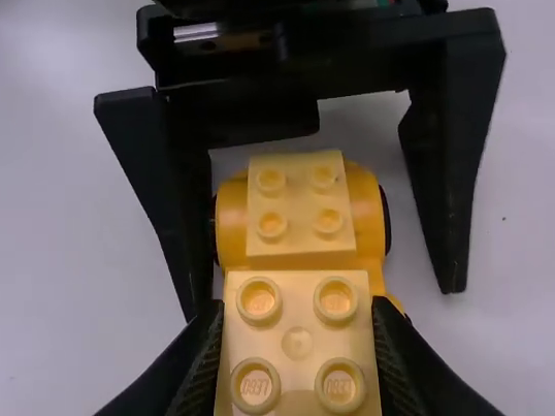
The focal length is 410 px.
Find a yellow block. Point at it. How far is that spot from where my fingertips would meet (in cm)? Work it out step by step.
Where the fingertips would meet: pixel (300, 321), depth ≈ 9.5 cm
Yellow block: pixel (297, 356), depth ≈ 8.4 cm
Forward = object depth - fingertip depth = 8.4 - 9.5 = -1.1 cm
Right of the fingertips ≈ -0.1 cm
Down from the fingertips ≈ 0.3 cm
Straight-line distance = sqrt(forward^2 + right^2 + down^2) = sqrt((-1.1)^2 + (-0.1)^2 + 0.3^2) = 1.1 cm
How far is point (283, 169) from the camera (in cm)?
12.1
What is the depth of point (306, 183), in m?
0.119
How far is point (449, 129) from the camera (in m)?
0.124
